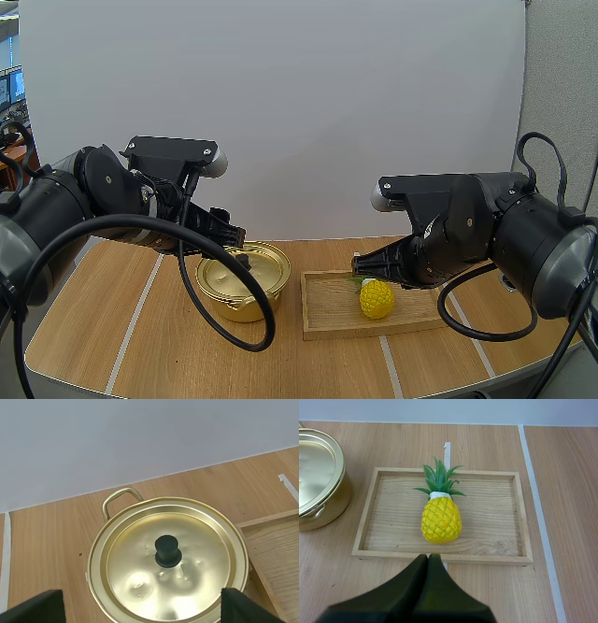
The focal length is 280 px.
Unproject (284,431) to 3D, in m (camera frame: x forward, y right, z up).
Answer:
(0.468, 0.234, 0.138)

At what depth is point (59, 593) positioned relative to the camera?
11.1 cm

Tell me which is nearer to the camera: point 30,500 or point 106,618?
point 106,618

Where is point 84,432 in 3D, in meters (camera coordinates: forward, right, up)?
(0.393, -0.087, 0.107)

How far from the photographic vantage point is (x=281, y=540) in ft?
1.20

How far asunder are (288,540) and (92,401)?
0.32 meters

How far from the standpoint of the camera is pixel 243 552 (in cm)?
28.9

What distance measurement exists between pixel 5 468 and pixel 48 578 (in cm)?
16.7

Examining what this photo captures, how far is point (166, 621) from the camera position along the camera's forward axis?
25.5 centimetres

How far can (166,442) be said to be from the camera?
435mm

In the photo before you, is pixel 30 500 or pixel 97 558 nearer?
pixel 97 558

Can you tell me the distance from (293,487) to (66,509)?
369 mm

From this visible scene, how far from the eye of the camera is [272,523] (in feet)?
1.24

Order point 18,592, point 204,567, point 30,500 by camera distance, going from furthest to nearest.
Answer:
point 30,500 → point 18,592 → point 204,567

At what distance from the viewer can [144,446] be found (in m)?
0.43

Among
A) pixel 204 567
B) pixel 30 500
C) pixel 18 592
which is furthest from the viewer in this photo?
pixel 30 500

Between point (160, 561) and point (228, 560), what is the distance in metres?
0.07

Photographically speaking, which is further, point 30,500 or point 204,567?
point 30,500

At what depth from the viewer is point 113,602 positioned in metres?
0.27

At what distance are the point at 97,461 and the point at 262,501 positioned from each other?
0.861ft

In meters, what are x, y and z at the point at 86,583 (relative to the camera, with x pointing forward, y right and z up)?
(0.369, -0.083, -0.097)

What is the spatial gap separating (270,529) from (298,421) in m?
0.21

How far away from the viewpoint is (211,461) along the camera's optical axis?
0.48 m
